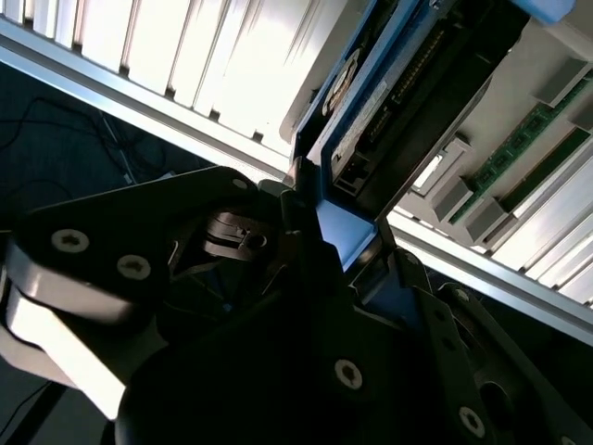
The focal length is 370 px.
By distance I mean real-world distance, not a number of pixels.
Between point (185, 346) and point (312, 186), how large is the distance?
8.3 centimetres

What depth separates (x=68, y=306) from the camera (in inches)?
2.54

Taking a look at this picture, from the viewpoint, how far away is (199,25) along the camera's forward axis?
27.0 centimetres

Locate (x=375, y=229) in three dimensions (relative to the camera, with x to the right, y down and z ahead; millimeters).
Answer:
(28, 3, 129)

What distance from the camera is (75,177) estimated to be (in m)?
1.318

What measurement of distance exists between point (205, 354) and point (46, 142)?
1491 millimetres

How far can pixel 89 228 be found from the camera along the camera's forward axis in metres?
0.072

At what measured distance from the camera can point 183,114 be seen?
0.307 meters

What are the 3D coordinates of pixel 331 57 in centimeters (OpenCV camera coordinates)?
(2.7, -12.0, 26.9)

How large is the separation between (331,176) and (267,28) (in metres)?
0.185

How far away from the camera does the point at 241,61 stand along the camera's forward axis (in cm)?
28.0

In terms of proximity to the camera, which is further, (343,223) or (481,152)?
(481,152)

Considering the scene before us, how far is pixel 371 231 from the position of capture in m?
0.128

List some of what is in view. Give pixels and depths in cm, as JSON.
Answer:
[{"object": "disk", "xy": [407, 84], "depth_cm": 11.1}]

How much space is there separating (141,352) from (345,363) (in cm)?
3.7

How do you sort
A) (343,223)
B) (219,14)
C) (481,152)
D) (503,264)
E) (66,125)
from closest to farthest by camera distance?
1. (343,223)
2. (219,14)
3. (481,152)
4. (503,264)
5. (66,125)

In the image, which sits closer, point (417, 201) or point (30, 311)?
point (30, 311)

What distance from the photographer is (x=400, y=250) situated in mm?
126
